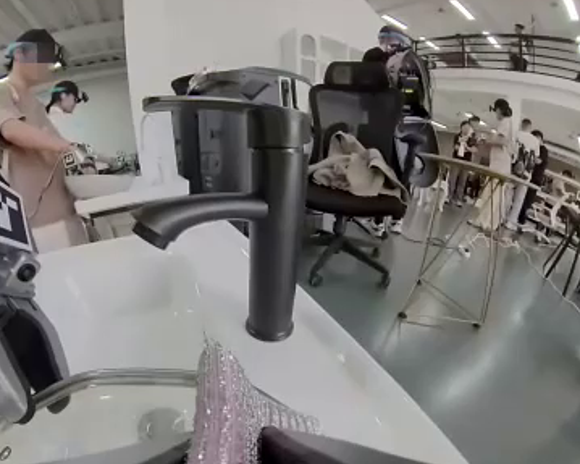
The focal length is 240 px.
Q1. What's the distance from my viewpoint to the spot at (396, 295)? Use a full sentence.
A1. The distance between the lens and the spot at (396, 295) is 120.4 centimetres.

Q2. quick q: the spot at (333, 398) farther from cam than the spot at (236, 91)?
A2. no

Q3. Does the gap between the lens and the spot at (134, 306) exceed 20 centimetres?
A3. yes

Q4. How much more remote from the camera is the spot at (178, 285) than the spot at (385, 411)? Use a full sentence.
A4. The extra depth of the spot at (178, 285) over the spot at (385, 411) is 23.8 centimetres.

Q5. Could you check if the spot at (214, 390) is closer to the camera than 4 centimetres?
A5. no

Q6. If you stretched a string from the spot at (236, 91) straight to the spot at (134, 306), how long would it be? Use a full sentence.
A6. The estimated distance from the spot at (134, 306) to the spot at (236, 91) is 121.7 centimetres.

